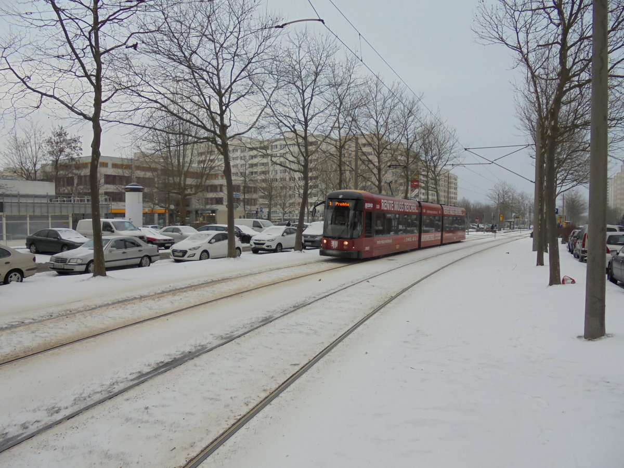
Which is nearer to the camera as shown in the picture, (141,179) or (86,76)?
(86,76)

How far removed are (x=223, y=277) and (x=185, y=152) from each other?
3332cm

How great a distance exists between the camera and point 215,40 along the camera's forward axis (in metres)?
17.1

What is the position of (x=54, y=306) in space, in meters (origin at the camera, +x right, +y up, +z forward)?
(-5.70, -1.59, 9.26)

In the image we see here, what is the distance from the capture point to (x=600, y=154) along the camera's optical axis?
600cm

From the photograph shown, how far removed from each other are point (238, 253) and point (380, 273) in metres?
8.54

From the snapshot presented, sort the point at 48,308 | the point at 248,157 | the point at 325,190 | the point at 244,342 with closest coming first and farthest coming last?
the point at 244,342 < the point at 48,308 < the point at 325,190 < the point at 248,157

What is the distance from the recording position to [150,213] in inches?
2891

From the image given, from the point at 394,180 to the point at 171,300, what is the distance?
56.9 meters

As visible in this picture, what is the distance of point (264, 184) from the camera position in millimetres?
67875

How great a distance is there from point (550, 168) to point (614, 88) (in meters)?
4.00

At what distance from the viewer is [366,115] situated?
98.3ft

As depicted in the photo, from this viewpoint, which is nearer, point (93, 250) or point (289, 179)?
point (93, 250)

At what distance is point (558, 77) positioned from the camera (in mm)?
11992

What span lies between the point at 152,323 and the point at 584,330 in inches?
287

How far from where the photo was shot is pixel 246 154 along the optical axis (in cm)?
7088

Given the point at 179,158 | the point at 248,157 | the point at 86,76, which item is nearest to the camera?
the point at 86,76

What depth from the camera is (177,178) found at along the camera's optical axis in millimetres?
53844

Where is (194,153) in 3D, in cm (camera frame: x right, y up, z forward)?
(-1389, 958, 4959)

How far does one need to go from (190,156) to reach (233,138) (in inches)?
1230

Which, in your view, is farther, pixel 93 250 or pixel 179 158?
pixel 179 158

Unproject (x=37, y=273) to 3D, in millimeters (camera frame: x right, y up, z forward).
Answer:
(-10422, -1492, 15906)

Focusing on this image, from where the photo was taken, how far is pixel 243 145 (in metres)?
19.9
